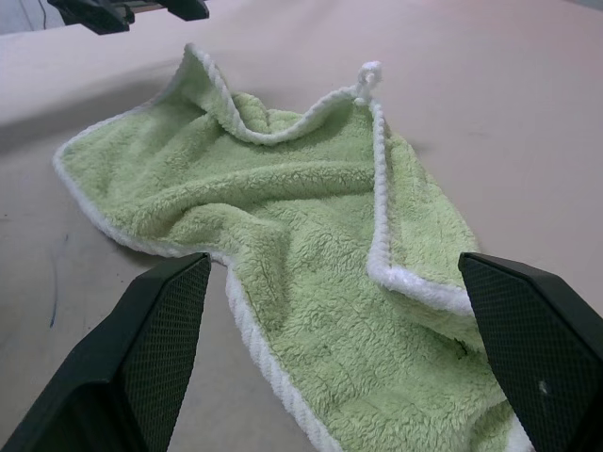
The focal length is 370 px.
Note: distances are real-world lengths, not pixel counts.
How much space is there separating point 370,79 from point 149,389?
0.24 m

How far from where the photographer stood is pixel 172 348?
0.07m

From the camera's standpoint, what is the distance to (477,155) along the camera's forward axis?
26.5 centimetres

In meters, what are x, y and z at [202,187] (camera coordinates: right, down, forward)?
(-0.054, -0.022, 0.214)

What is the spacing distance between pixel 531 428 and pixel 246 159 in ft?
0.76

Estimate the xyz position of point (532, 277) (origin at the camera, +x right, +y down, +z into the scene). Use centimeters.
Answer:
(4.8, 1.0, 7.5)

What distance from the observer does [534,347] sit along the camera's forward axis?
0.233 feet

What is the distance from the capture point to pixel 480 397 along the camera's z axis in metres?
0.14

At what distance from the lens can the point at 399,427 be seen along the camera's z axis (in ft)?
0.45

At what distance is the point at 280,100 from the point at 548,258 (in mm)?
240

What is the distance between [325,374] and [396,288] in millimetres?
47

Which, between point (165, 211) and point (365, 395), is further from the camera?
point (165, 211)

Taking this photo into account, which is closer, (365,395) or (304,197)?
(365,395)

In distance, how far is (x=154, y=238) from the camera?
20.9 cm

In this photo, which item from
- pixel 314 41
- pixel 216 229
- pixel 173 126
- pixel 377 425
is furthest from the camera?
pixel 314 41

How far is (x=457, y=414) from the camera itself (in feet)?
0.44

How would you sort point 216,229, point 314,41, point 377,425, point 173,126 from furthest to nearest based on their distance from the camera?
point 314,41 > point 173,126 > point 216,229 > point 377,425

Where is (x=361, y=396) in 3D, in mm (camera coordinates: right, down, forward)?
(26, 68, 149)

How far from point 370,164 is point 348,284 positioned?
3.62 inches

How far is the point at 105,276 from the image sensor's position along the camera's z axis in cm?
21.3

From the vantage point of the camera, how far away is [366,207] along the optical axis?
226mm

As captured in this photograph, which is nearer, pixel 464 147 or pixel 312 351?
pixel 312 351
